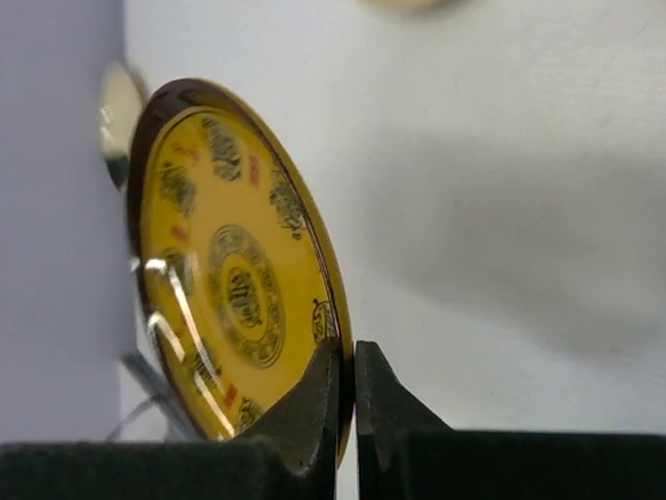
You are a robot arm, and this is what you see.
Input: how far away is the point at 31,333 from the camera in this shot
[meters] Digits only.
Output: 0.718
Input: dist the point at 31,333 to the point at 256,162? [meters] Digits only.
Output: 0.680
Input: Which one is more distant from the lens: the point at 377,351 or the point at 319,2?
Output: point at 319,2
